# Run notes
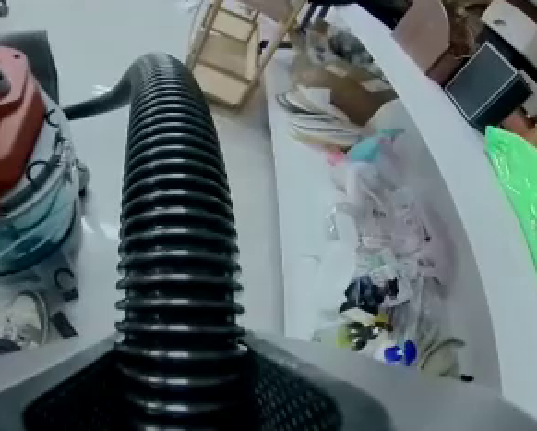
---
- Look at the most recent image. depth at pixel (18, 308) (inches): 18
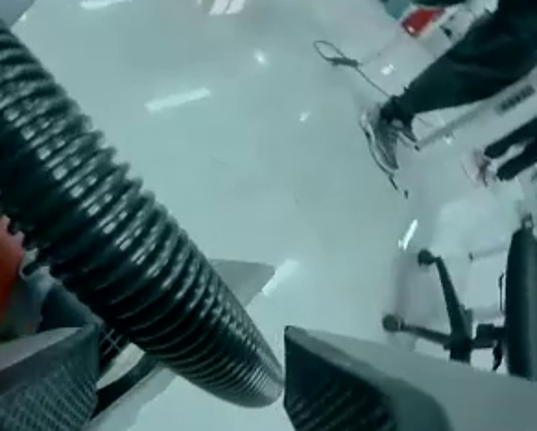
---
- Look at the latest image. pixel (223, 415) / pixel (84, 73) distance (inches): 35
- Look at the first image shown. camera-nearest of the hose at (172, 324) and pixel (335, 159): hose at (172, 324)
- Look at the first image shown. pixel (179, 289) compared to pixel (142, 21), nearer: pixel (179, 289)
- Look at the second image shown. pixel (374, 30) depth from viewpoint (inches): 79
